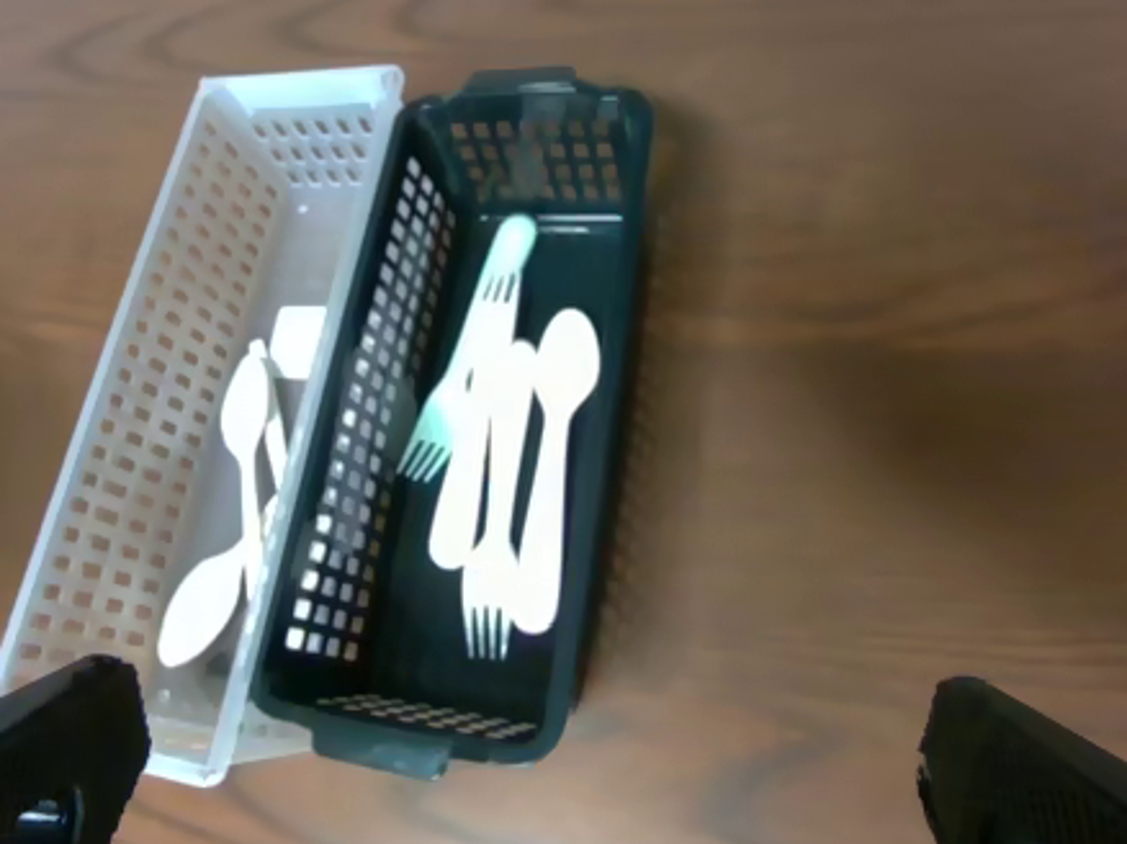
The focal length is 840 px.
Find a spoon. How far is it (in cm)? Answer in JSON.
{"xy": [567, 356], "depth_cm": 41.6}
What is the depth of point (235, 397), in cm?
46.1
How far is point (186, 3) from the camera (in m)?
0.617
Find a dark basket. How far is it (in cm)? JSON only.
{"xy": [526, 145], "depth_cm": 41.6}
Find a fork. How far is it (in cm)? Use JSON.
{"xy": [492, 315], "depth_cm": 43.2}
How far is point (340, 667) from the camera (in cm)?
37.2
